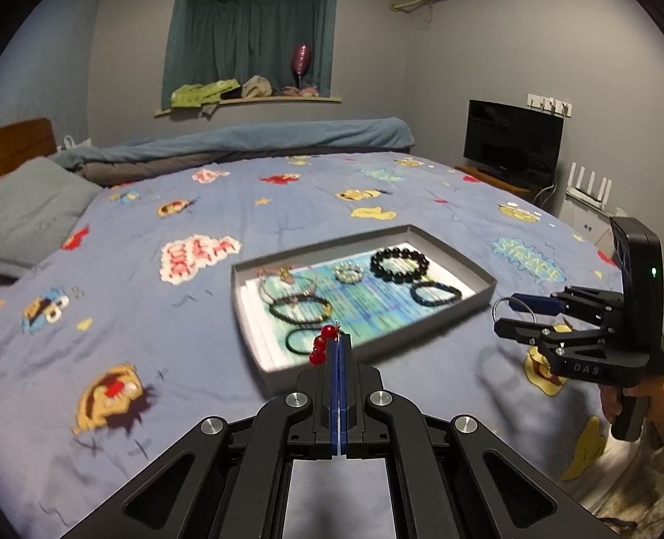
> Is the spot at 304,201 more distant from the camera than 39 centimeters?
yes
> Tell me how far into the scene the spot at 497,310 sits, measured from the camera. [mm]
~304 millimeters
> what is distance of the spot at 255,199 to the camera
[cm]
~66.1 centimeters
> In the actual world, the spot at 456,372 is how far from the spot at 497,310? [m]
~0.125 meters
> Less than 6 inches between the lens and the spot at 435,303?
no
